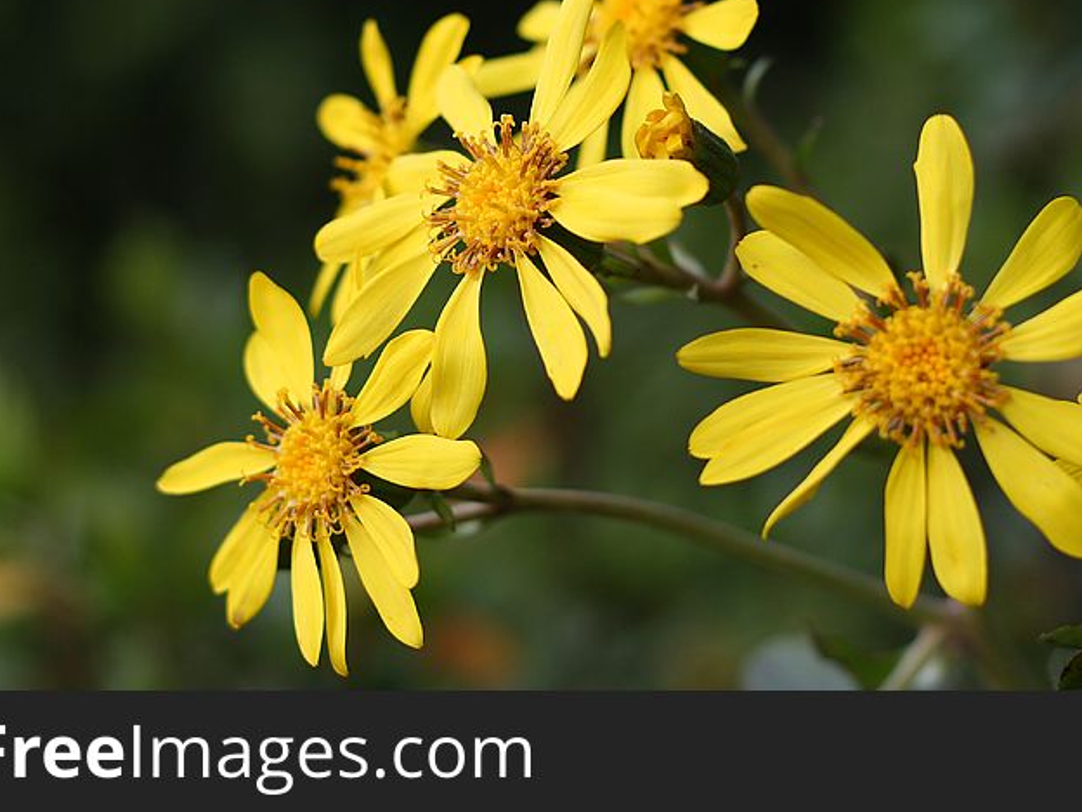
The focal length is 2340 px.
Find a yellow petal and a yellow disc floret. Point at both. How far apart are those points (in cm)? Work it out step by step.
Yellow petal: pixel (760, 354), depth ≈ 25.7 cm
Yellow disc floret: pixel (923, 363), depth ≈ 25.5 cm
Difference across the image ≈ 1.8 cm
Depth difference = 25.7 - 25.5 = 0.2 cm
Straight-line distance = √(difference across the image² + depth difference²) = √(1.8² + 0.2²) = 1.8 cm
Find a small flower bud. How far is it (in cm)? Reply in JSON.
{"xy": [687, 146], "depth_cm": 26.3}
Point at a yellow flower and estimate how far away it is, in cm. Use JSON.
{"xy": [919, 370], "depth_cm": 25.3}
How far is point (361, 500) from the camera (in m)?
0.27
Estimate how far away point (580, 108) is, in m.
0.27
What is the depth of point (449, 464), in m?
0.26
